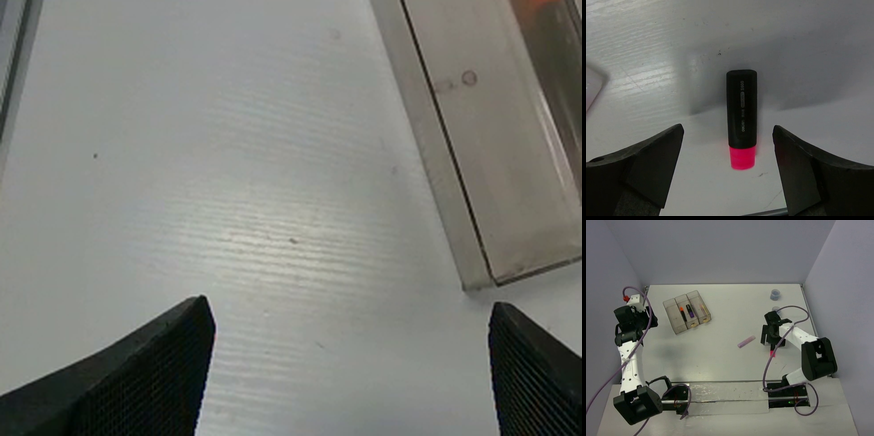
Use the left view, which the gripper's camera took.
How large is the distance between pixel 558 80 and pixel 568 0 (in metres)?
0.045

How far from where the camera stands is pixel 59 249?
0.363m

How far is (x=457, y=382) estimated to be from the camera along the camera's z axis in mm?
345

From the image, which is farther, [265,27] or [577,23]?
[265,27]

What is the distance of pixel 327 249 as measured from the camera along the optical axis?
35.9cm

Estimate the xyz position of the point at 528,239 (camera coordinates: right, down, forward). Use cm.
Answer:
(12.6, 1.1, 35.6)

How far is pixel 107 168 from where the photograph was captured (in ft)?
1.212

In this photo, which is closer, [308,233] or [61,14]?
[308,233]

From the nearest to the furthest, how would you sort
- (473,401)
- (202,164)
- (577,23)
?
(577,23) → (473,401) → (202,164)

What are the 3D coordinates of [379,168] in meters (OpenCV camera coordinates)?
(0.047, -0.026, 0.365)

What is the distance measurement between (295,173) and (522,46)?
5.70 inches

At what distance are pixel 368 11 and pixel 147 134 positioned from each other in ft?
0.447

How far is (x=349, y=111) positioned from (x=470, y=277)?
0.109 m

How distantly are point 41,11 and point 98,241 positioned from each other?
128 millimetres

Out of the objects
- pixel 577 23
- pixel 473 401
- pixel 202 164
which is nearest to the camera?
pixel 577 23

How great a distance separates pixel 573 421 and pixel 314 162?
0.951 feet

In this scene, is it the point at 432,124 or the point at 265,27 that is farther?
the point at 265,27

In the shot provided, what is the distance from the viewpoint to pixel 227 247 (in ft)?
1.182

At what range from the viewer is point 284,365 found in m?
0.350

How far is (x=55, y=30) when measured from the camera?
0.383 metres

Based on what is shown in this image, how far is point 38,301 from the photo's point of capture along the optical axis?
1.178 ft

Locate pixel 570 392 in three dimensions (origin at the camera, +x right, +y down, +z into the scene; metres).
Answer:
(0.038, 0.024, 0.090)

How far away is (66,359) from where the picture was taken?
0.354 m
